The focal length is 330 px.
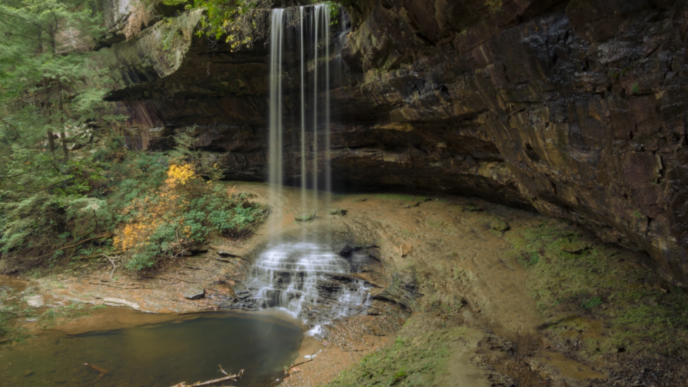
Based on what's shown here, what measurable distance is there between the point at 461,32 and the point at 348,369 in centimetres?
715

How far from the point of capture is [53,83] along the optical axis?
13.0 meters

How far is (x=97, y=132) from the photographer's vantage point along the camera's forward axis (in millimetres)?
14658

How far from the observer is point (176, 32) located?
515 inches

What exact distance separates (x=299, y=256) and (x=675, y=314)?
8689 mm

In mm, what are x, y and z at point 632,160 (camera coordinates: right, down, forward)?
(4193, -473, 4846)

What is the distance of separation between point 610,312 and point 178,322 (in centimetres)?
989

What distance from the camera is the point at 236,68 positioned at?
45.7ft

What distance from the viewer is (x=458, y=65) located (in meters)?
7.77

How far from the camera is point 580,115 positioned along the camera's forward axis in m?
5.67

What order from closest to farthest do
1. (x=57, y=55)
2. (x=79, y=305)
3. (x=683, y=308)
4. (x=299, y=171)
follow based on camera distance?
(x=683, y=308), (x=79, y=305), (x=57, y=55), (x=299, y=171)

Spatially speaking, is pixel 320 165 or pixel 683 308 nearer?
pixel 683 308

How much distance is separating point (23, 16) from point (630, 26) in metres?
16.0

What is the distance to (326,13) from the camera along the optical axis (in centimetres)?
1247

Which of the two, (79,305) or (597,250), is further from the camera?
(79,305)

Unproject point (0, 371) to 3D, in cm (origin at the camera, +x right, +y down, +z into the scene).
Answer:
(-709, 367, 670)

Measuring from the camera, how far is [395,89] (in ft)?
34.0

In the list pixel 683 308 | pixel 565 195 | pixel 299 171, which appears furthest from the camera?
pixel 299 171

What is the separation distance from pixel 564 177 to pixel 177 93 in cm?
1620

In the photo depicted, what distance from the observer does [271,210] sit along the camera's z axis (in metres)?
14.2

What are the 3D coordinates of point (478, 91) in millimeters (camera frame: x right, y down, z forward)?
(3123, -2359, 7765)

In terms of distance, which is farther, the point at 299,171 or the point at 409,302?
the point at 299,171

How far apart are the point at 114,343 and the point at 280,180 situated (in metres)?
10.9
